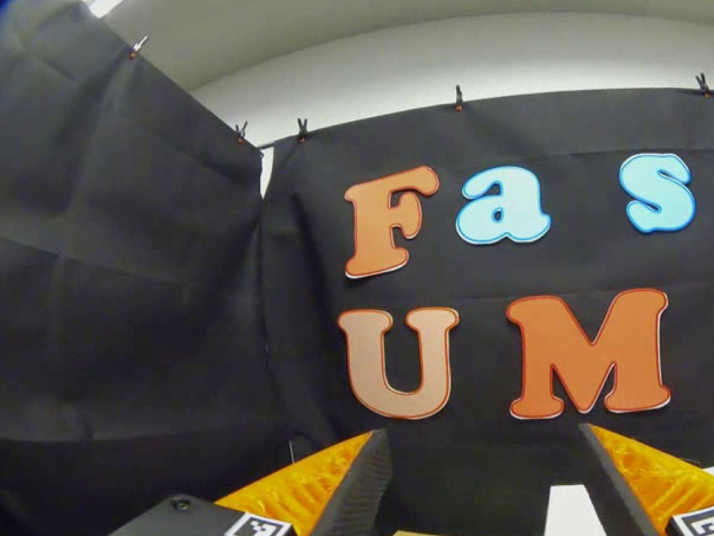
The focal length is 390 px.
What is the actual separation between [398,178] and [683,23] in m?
2.123

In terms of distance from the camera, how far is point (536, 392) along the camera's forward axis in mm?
700

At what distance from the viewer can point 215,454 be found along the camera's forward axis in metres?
0.783

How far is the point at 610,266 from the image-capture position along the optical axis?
0.678m

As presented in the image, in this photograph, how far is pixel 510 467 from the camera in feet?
2.298

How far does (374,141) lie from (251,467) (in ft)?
3.718

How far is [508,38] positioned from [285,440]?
2281 millimetres

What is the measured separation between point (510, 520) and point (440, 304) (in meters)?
0.648

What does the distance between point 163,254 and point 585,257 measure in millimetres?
997

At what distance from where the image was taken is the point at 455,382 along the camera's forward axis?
79.3cm

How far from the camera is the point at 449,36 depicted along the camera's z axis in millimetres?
1754

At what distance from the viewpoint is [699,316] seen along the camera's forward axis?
21.48 inches

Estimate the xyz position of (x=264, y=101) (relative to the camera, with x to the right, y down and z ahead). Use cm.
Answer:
(-69.8, -122.7, 227.6)

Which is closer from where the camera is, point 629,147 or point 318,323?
point 629,147

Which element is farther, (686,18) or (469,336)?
(686,18)

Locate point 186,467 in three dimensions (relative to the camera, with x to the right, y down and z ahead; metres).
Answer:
(-0.438, 0.499, 0.696)

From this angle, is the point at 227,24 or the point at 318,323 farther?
the point at 227,24

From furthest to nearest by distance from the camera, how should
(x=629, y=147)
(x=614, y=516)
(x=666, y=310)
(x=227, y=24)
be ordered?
(x=227, y=24)
(x=629, y=147)
(x=666, y=310)
(x=614, y=516)

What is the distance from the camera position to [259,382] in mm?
996

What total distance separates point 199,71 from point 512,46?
8.076 feet

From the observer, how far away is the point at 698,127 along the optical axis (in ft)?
2.072

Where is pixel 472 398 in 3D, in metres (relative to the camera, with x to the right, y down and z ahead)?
(0.242, 0.333, 0.770)

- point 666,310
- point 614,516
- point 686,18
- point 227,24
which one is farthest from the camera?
point 227,24
